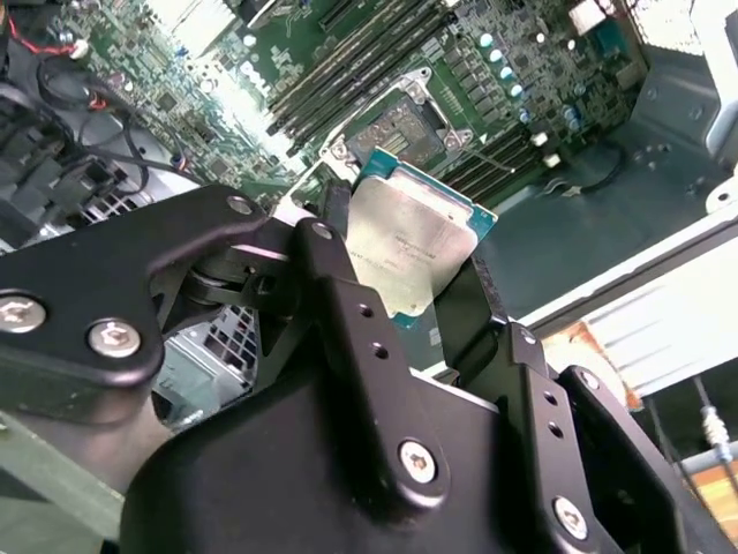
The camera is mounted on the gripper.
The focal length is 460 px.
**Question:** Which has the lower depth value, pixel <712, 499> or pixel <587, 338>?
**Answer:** Pixel <587, 338>.

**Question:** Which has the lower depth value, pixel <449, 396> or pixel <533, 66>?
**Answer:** Pixel <449, 396>.

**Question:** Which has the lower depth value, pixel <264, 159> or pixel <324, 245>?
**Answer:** Pixel <324, 245>.

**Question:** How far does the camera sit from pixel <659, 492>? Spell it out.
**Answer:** Three inches.

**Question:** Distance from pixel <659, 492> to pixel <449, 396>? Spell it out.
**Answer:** Two inches.

